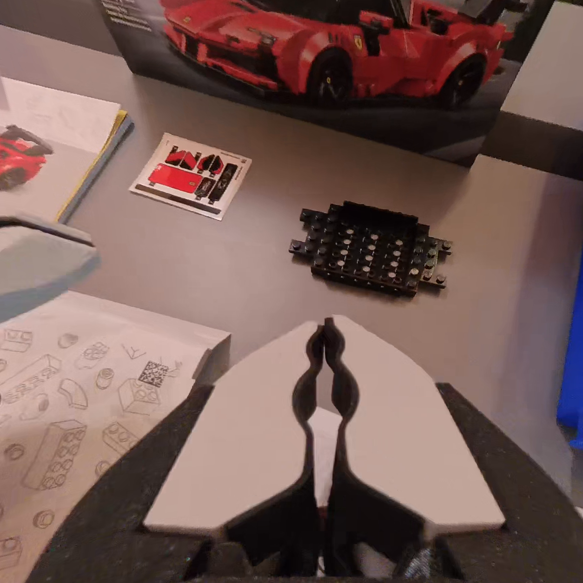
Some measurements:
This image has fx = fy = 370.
Operator: Say the depth of the crinkled white paper bag at (43, 413). Measure in centimeters. Tell me briefly.
Robot: 17.8 cm, roughly.
Operator: What's the distance from my viewpoint to the small square sticker sheet at (191, 175)? Measure in centimeters. Tell me briefly.
Robot: Close to 27.6 cm.
Operator: How much distance lies between the matte grey table at (221, 267) and the cardboard set box at (317, 25), point to point? Measure in centimeters. Tell me briefly.
Robot: Around 14.1 cm.
Operator: Which of the matte grey table at (221, 267) or point (282, 134) is the shorter distance from the camera? Tell me briefly.
Robot: The matte grey table at (221, 267) sits closer.
Operator: Estimate, in the real 3D scene, the distance from the crinkled white paper bag at (43, 413) to point (39, 317). Measure in centimeters. Tell me briefly.
Robot: ~5.6 cm
Operator: From the camera, how far is point (41, 514)? Measure in centimeters. Tell me briefly.
Robot: It's roughly 15.5 cm from the lens.
Operator: Checking: how far is the cardboard set box at (317, 25) from my camera right now? Measure in centimeters. Tell me briefly.
Robot: It's about 23.0 cm away.
